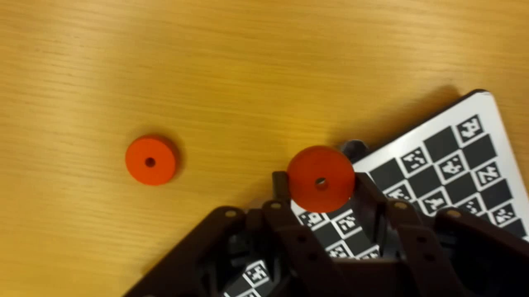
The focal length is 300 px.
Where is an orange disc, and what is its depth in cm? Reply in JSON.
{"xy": [320, 171], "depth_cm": 15.6}
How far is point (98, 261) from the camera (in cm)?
24.9
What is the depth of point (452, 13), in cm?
19.6
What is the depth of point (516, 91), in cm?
21.2
